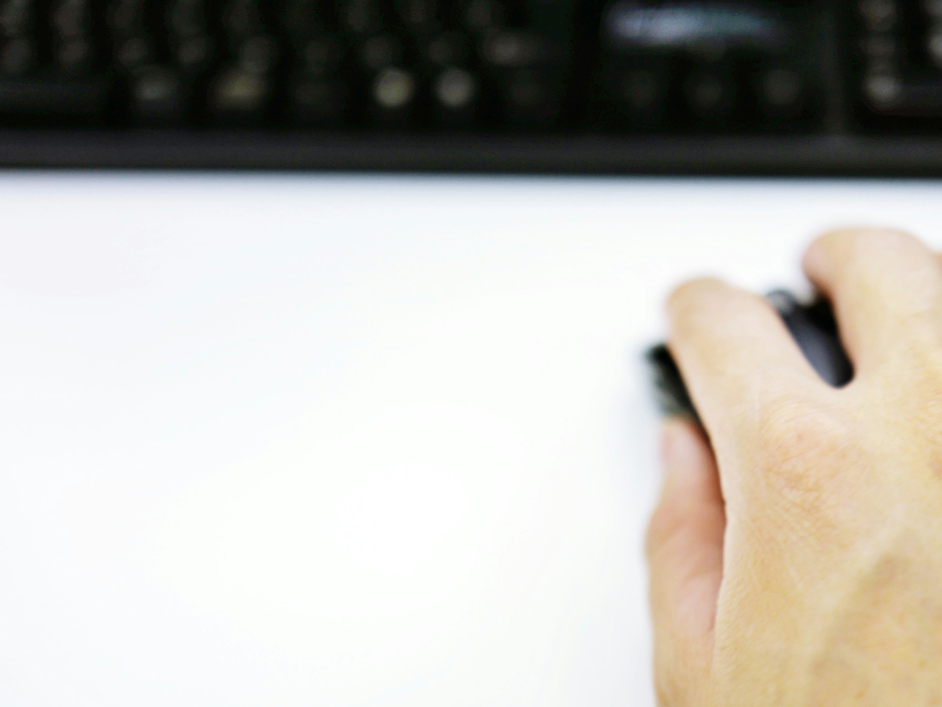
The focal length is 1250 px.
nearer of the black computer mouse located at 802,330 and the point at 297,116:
black computer mouse located at 802,330
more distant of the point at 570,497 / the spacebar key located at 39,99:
spacebar key located at 39,99
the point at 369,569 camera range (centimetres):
29.1
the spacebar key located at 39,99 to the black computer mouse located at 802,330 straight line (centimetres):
23.5
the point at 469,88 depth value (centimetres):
36.7
